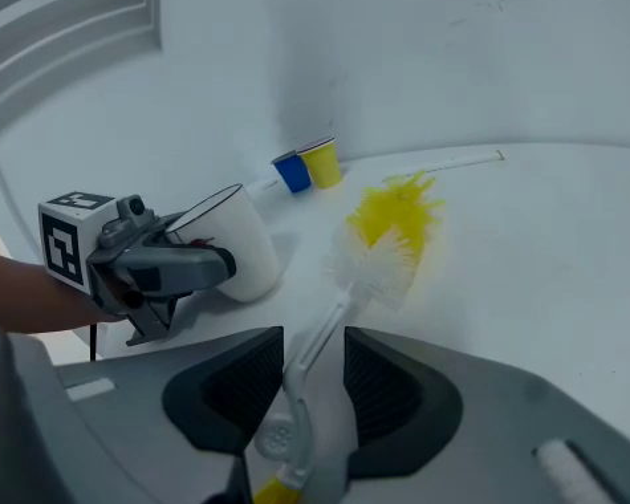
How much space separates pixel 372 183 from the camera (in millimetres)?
295

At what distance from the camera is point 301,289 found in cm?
18.1

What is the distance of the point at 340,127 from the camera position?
414 mm

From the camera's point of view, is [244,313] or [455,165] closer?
[244,313]

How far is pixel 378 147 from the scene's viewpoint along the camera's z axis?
1.293ft

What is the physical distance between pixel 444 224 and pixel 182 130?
1116 mm

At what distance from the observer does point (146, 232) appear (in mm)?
150

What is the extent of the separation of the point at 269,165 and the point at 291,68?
34.0 cm

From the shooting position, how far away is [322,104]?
0.394m

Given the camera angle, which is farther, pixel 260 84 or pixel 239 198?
pixel 260 84

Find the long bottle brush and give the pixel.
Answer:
(379, 247)

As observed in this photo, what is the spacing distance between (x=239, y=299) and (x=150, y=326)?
0.324 feet

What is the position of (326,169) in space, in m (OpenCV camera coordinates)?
(0.021, -0.146, 0.331)

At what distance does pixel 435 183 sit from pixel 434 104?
0.617 ft

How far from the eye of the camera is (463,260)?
5.12 inches

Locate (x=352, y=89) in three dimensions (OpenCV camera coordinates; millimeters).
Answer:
(78, -337, 333)

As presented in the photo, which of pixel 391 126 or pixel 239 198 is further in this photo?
pixel 391 126

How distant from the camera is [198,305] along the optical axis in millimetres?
225
